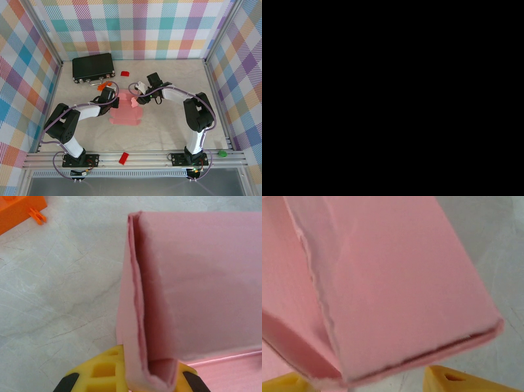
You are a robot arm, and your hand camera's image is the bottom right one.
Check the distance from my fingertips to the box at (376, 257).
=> around 4.9 centimeters
